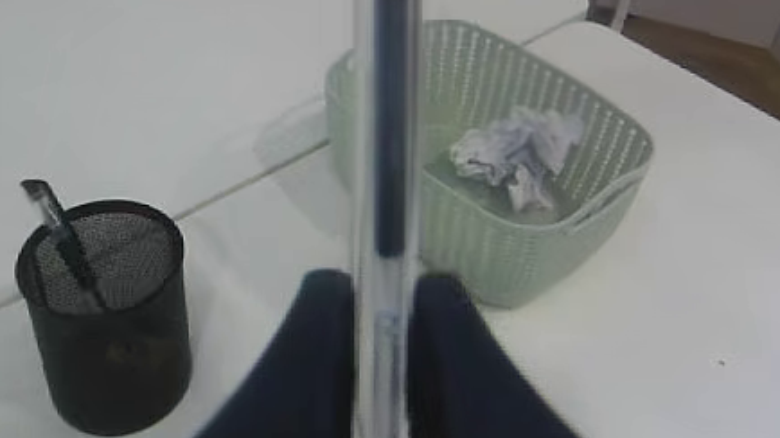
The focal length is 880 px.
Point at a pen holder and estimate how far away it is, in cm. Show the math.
Pixel: (115, 350)
Endpoints: (95, 203), (111, 434)
Apparent size = sqrt((111 - 95)**2 + (434 - 203)**2) = 232 px
Actual size ~ 12.6 cm
Depth = focal length * actual size / apparent size = 880 * 12.6 / 232 = 47.8 cm
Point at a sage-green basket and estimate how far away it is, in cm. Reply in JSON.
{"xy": [478, 76], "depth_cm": 69.0}
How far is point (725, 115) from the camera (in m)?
0.766
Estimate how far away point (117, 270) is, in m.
0.492
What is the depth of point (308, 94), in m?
0.744
